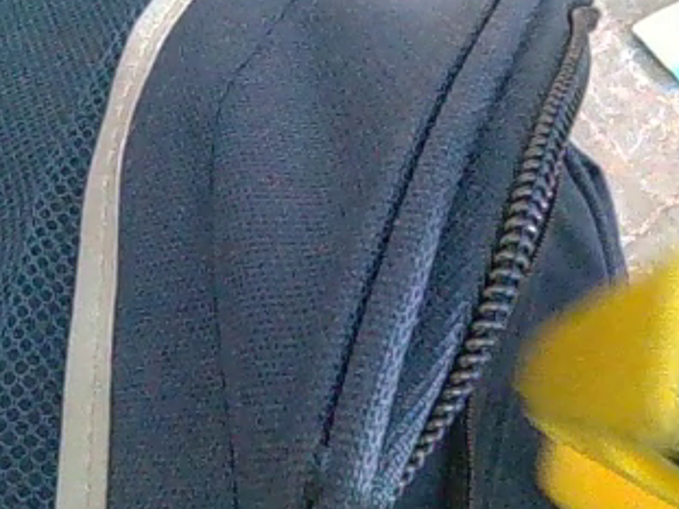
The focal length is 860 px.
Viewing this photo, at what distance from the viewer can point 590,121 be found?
1.405ft

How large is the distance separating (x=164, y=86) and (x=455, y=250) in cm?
6.7

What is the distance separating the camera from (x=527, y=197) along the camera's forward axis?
79 millimetres

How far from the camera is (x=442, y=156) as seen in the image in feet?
0.259

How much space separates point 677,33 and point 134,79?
0.412 metres

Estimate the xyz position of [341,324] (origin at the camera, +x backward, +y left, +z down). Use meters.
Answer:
(-0.075, 0.000, 0.006)

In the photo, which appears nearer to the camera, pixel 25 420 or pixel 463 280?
pixel 463 280

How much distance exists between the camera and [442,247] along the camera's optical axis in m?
0.076

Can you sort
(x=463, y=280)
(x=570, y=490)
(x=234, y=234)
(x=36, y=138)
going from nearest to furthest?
(x=463, y=280) → (x=234, y=234) → (x=36, y=138) → (x=570, y=490)

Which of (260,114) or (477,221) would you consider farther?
(260,114)

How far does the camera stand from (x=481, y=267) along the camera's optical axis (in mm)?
76

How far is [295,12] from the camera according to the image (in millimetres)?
124

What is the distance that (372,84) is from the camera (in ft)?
0.329

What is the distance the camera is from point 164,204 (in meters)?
0.122

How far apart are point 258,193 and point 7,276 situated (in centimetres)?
5.3

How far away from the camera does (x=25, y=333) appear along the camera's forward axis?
0.128 metres

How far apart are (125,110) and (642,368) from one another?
8.7cm

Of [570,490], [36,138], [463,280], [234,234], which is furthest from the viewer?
[570,490]

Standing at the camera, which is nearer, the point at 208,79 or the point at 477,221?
the point at 477,221

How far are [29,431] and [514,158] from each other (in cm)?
8.1

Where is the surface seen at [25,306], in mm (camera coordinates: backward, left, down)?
(-131, 49, 8)

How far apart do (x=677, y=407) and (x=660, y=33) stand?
15.54 inches

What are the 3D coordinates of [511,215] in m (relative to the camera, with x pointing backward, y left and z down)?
(-0.078, -0.015, -0.003)
